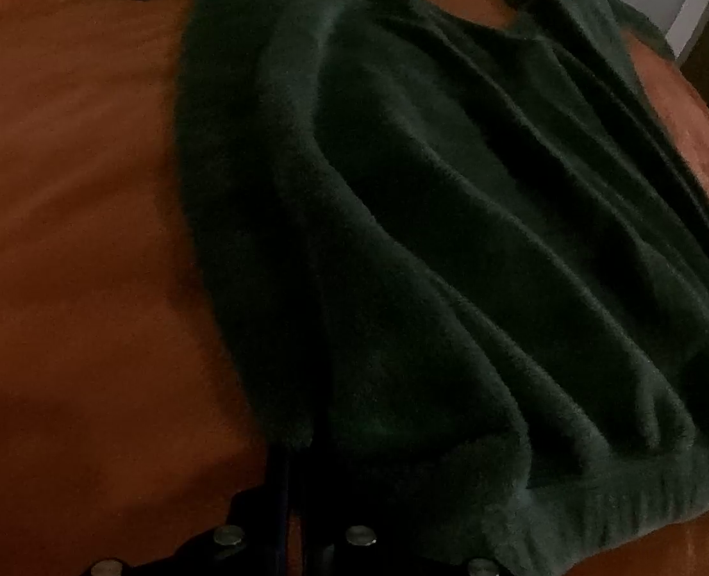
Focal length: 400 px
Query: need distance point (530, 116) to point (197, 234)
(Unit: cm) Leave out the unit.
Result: 19
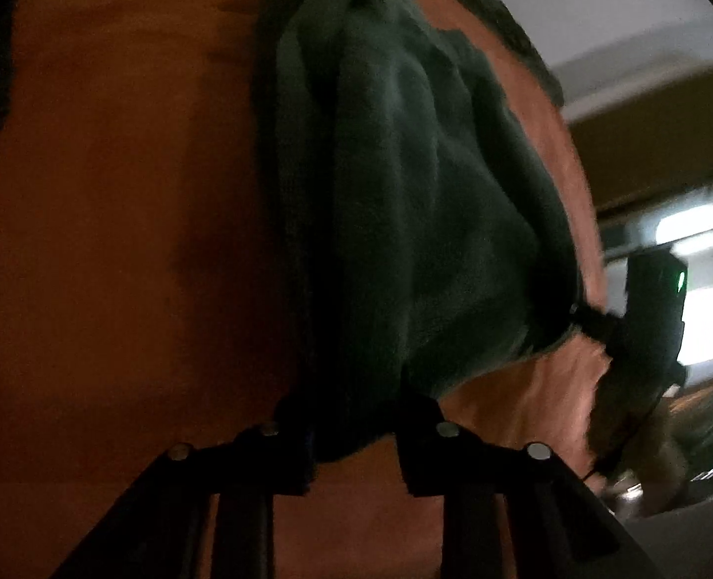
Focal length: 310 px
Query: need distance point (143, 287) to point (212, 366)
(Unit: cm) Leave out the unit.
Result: 5
